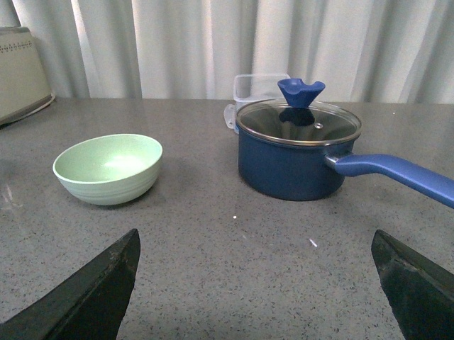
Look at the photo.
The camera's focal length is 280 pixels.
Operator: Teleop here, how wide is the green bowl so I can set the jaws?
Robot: ~11.7 cm
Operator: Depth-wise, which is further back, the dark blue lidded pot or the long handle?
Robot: the dark blue lidded pot
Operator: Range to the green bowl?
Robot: ~42.6 cm
